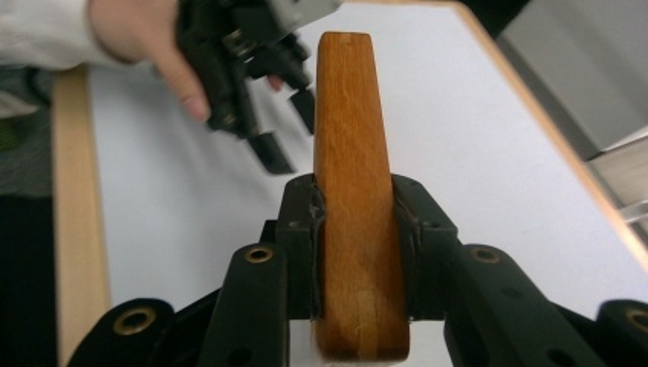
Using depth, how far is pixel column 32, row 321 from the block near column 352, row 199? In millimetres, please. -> Roughly 250 millimetres in a straight line.
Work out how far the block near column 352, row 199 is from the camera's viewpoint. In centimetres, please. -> Roughly 9.2 centimetres.
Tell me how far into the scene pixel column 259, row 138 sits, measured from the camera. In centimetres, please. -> Depth: 23.1 centimetres.
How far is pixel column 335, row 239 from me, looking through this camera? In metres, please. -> It's about 0.087 metres away.
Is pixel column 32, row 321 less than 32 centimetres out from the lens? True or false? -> True
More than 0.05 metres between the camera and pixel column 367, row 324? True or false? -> True
